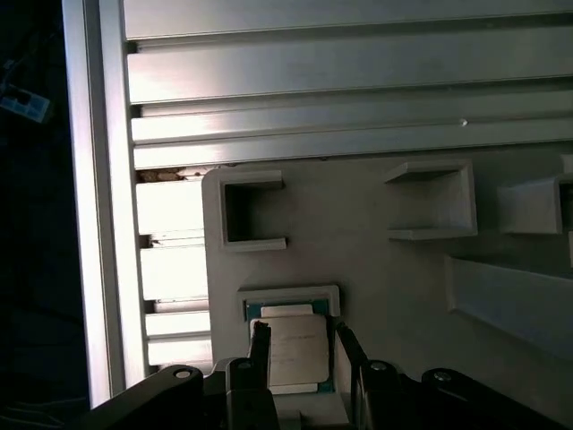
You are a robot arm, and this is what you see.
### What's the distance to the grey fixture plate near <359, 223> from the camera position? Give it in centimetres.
about 20.9 cm

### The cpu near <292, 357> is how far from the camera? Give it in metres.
about 0.194 m

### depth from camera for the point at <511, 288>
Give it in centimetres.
about 15.3 cm

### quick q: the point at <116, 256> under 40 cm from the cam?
yes

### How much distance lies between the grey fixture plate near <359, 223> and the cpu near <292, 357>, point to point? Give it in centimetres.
about 8.5 cm

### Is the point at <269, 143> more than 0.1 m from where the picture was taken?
yes

